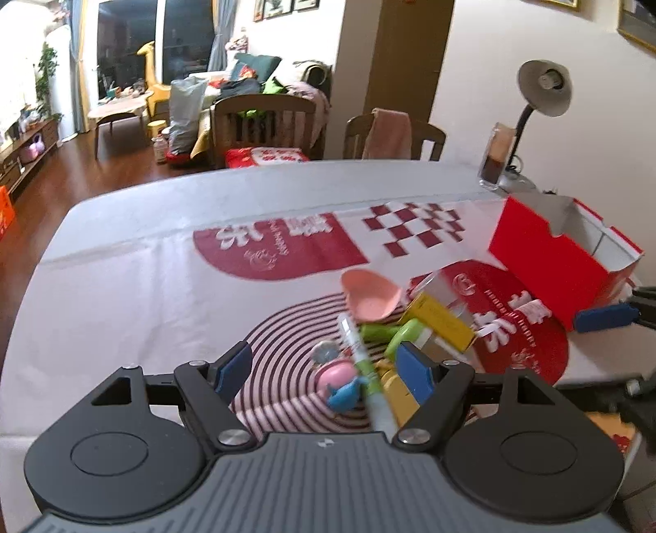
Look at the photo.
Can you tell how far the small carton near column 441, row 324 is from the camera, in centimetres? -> 27.3cm.
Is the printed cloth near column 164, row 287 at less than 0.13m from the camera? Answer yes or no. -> No
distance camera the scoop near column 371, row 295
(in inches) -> The camera is 13.6in from the scoop near column 371, row 295.
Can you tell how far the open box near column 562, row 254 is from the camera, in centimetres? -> Maybe 33.0cm.
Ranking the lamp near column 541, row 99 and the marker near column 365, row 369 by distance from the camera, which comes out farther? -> I'd go with the lamp.
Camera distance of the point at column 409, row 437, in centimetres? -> The camera is 6.0cm from the point at column 409, row 437.
